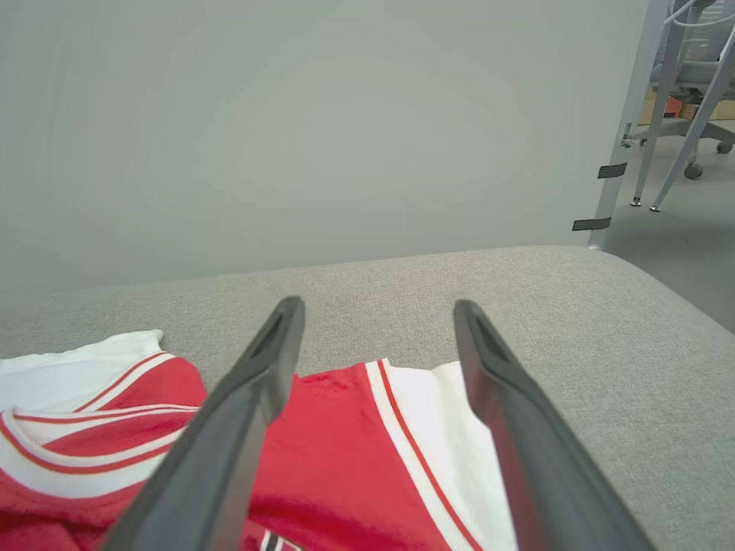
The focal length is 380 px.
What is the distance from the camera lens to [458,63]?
1.678 feet

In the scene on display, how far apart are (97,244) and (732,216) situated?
6.754ft

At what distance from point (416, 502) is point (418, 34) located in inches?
20.93

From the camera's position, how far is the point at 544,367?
0.269 m

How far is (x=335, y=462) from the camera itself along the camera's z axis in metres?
0.203

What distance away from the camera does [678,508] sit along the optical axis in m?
0.185

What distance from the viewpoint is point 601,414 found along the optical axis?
235 mm

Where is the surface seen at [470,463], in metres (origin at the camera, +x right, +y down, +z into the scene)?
(0.058, 0.105, 0.210)

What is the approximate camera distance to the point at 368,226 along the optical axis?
63.8cm

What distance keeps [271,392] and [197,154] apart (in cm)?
58.1

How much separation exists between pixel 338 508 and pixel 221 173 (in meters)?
0.535

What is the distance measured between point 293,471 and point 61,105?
627 millimetres

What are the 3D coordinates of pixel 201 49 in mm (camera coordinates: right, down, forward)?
(-222, -303, 492)

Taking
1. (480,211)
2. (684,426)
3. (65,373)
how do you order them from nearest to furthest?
(684,426) < (65,373) < (480,211)

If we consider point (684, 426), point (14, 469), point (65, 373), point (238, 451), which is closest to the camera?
point (238, 451)

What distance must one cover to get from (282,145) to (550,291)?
1.382 feet

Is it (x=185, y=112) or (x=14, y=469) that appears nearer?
(x=14, y=469)

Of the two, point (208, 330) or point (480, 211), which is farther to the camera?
point (480, 211)

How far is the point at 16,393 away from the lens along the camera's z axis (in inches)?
10.52

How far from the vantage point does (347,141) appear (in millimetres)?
563

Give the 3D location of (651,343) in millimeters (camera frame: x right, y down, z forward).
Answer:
(221, 53, 289)

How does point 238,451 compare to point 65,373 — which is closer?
point 238,451

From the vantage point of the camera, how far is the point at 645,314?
0.324 metres
